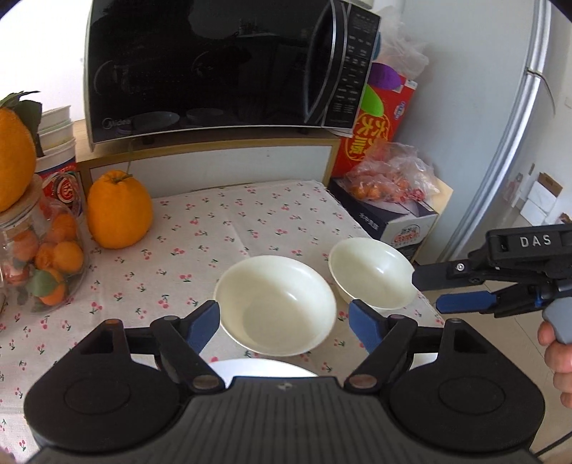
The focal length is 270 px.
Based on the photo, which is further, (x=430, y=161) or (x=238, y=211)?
(x=430, y=161)

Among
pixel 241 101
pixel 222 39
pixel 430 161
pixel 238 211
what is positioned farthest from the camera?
pixel 430 161

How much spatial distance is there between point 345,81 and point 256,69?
15.1 cm

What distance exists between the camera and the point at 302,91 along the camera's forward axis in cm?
36.9

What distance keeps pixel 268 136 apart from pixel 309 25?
212 millimetres

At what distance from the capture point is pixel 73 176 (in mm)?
267

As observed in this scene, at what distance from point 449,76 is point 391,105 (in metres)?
0.212

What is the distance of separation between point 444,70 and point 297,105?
52.9cm

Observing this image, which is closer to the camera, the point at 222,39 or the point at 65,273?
the point at 65,273

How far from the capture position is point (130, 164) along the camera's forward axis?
0.348 meters

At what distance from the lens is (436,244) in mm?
735

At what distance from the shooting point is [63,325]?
19.5 centimetres

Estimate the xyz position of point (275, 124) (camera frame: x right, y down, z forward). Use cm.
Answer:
(-1.2, -18.3, 37.9)

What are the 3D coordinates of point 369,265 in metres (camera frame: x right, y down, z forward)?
(0.109, 0.028, 0.327)

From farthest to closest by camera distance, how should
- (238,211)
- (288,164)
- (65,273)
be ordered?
1. (288,164)
2. (238,211)
3. (65,273)

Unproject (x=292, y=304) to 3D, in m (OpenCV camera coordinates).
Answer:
(0.010, 0.066, 0.277)

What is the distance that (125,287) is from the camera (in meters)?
0.256

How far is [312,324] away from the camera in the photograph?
0.250 m

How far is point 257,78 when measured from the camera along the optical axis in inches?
12.77

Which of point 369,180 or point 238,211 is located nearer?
point 238,211

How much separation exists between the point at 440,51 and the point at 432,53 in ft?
0.094

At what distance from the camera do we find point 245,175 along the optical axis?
0.463m

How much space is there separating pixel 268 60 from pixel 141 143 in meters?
0.233
